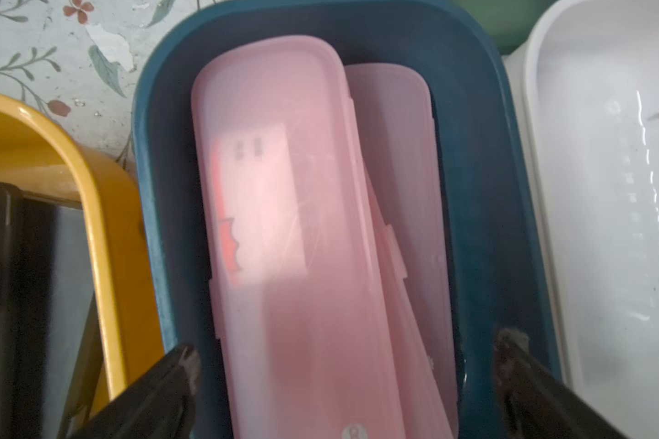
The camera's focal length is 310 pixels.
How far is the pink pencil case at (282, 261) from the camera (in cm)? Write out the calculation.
Physical size ~ 7.4 cm
Edge pixels: (212, 272), (375, 247)
Size in the image = sqrt((375 - 212)**2 + (272 - 247)**2) = 165 px
Depth = focal length * physical size / size in the image = 310 * 7.4 / 165 = 13.9 cm
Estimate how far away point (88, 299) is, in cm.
14.3
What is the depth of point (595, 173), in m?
0.231
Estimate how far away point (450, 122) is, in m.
0.186
